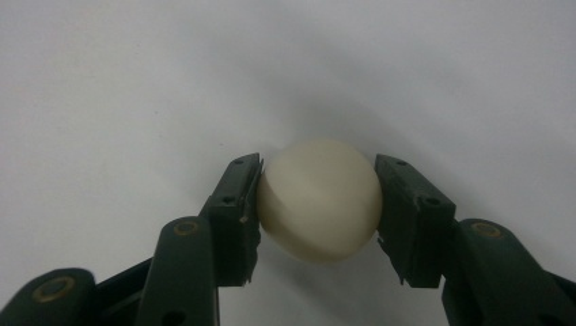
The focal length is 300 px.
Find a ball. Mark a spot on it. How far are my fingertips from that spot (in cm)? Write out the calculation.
Where the fingertips would meet: pixel (310, 180), depth ≈ 11.2 cm
Ball: pixel (318, 201), depth ≈ 8.2 cm
Forward = object depth − fingertip depth = 8.2 − 11.2 = -3.0 cm
Right of the fingertips ≈ 0.0 cm
Down from the fingertips ≈ 0.4 cm
Distance = √(forward² + right² + down²) = √((-3.0)² + 0.0² + 0.4²) = 3.0 cm
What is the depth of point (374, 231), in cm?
9.0
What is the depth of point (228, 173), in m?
0.091
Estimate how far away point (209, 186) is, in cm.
12.8
